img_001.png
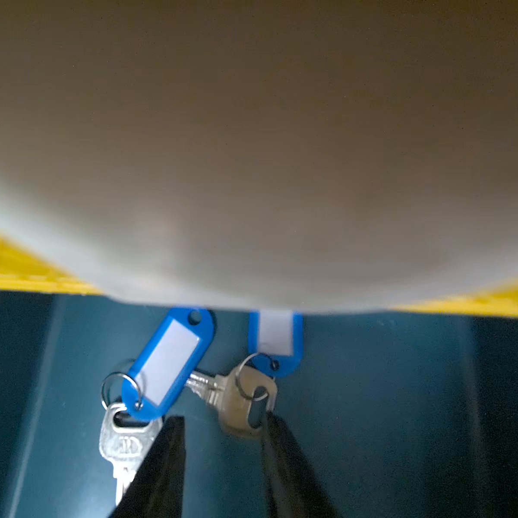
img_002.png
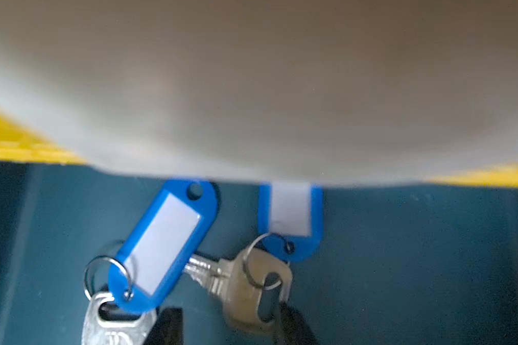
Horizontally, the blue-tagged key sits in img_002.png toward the left.
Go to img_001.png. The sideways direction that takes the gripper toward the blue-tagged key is left.
